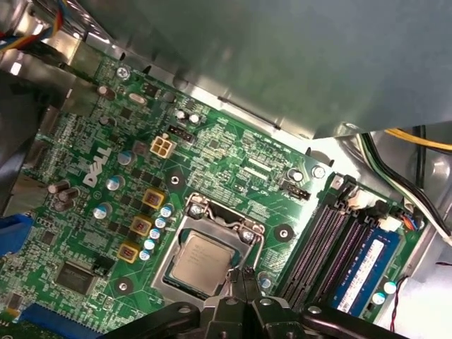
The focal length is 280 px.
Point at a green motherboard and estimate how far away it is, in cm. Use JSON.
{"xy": [233, 155], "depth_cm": 17.3}
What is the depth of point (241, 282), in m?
0.134
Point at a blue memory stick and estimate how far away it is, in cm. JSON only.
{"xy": [360, 272], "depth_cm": 16.1}
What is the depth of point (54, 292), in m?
0.175
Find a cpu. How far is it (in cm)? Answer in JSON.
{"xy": [200, 265], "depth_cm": 17.1}
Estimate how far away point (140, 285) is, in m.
0.176
